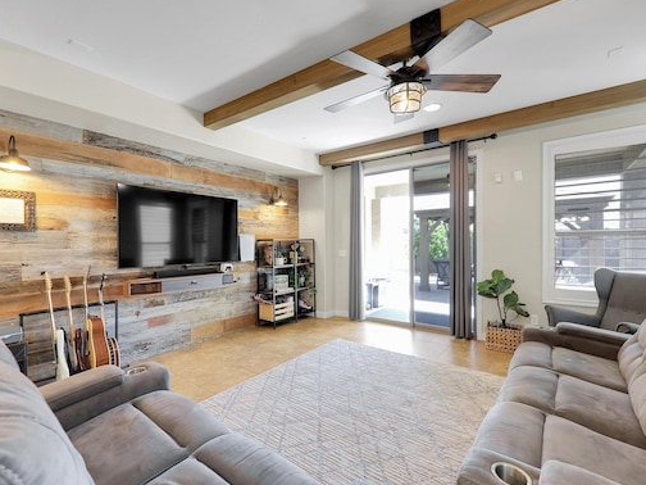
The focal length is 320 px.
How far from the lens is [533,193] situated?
402 centimetres

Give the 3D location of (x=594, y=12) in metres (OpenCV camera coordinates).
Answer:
(1.76, -1.50, 2.20)

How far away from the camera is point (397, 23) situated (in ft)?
7.35

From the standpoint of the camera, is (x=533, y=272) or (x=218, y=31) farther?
(x=533, y=272)

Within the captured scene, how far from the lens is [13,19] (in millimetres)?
1998

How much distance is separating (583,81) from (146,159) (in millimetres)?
4542

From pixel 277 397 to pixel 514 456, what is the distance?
1.85 meters

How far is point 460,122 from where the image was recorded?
13.6 feet

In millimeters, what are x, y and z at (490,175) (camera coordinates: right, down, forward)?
(2167, -874, 4297)

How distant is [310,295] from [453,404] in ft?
11.0

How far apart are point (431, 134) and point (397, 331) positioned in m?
2.81

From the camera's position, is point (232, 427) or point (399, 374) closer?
point (232, 427)

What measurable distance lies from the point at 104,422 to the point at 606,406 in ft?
8.00

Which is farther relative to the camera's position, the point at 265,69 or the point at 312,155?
the point at 312,155

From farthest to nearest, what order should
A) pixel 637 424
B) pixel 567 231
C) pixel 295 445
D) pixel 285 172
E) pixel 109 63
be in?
pixel 285 172
pixel 567 231
pixel 109 63
pixel 295 445
pixel 637 424

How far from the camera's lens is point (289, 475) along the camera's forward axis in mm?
1120

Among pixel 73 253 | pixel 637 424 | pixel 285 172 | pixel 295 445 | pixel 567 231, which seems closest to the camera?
pixel 637 424

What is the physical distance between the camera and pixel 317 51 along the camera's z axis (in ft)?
8.22

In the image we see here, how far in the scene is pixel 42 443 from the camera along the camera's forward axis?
47cm

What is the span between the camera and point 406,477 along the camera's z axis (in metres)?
1.80

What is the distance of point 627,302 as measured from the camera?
3.09m

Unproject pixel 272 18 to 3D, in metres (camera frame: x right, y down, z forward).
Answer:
(-0.35, -1.50, 2.13)

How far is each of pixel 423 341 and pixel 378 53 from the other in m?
3.40
